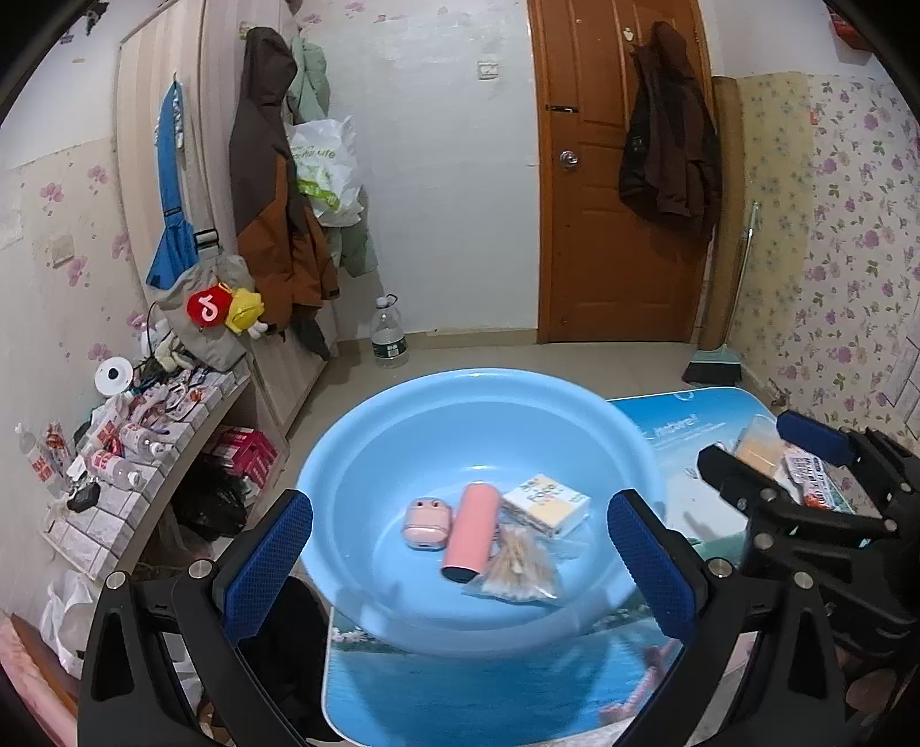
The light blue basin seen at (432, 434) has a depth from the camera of 13 inches.
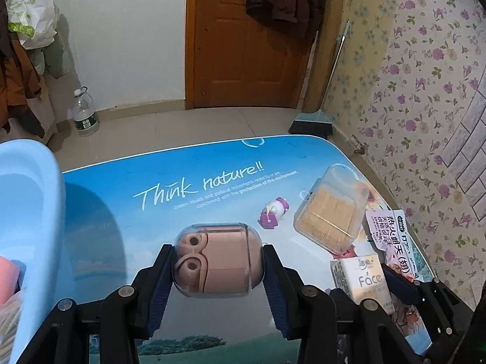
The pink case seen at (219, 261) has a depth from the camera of 4 inches.
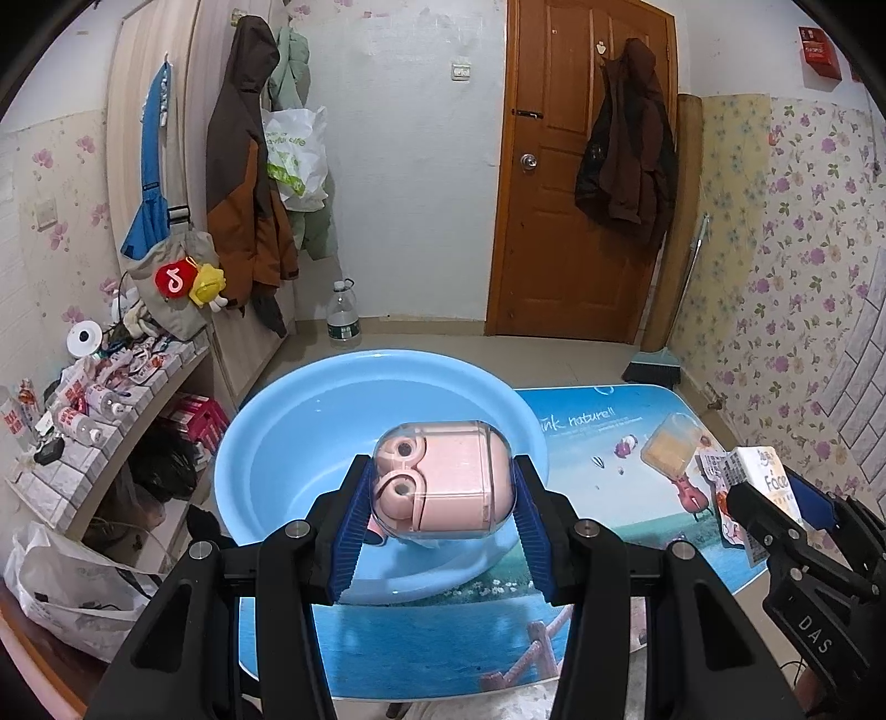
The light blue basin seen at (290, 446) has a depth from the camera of 12 inches.
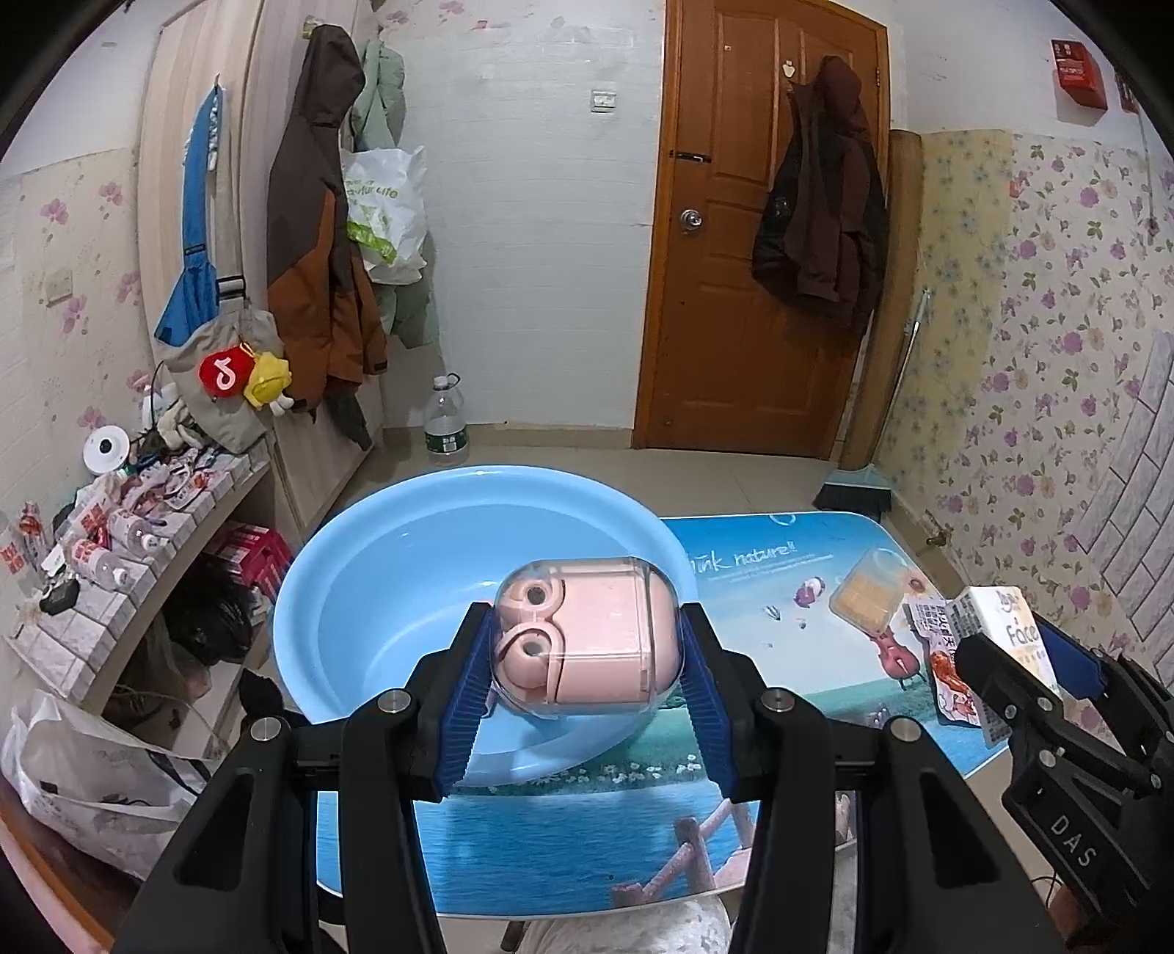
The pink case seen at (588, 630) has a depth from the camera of 4 inches.
